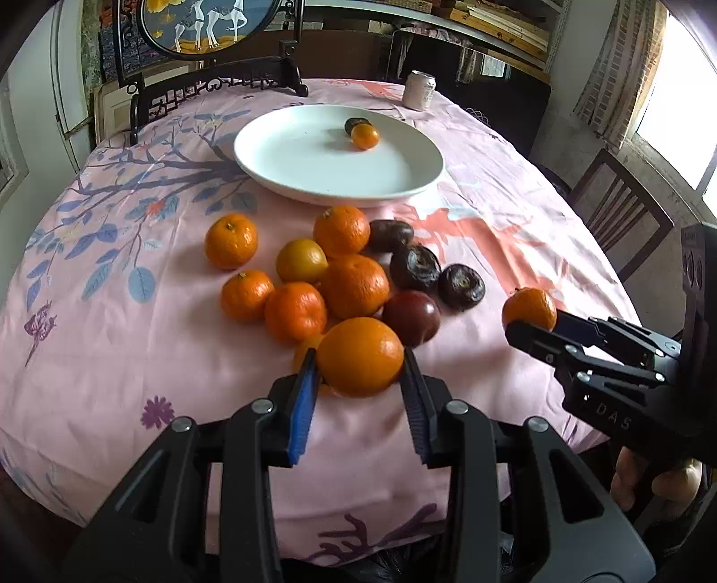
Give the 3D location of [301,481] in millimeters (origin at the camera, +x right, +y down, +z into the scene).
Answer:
(-32, 109, 122)

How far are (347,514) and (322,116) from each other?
18.16 inches

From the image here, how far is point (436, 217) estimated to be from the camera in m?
0.281

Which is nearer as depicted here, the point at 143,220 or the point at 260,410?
the point at 260,410

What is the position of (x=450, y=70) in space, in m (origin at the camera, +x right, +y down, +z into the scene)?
(0.851, -1.998, 1.890)

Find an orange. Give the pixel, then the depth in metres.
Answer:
(360, 357), 0.100 metres

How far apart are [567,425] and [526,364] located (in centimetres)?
6.8

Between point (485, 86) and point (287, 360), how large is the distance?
259.5cm

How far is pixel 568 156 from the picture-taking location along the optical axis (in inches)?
43.06

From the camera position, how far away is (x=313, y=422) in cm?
14.6

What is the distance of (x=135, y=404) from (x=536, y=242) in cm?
42.2

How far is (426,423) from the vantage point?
7.0 centimetres

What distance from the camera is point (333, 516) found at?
11.2 cm

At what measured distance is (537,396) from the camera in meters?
0.165

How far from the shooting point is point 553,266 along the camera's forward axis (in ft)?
0.869

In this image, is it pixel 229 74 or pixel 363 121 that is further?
pixel 229 74

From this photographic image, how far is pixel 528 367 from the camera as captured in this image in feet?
0.595

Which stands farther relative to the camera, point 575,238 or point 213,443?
point 575,238
